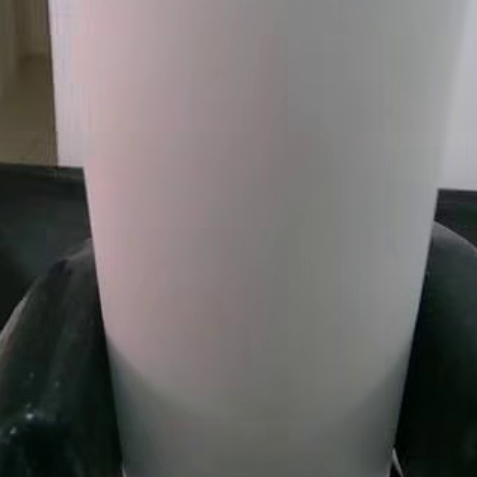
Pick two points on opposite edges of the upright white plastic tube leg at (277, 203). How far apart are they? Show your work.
Actual size ≈ 3.4 cm
Endpoints: (89, 203), (433, 203)
Apparent size = 433 - 89 = 344 px
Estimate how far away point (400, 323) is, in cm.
6.2
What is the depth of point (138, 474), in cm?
7.0
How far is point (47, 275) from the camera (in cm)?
7.0
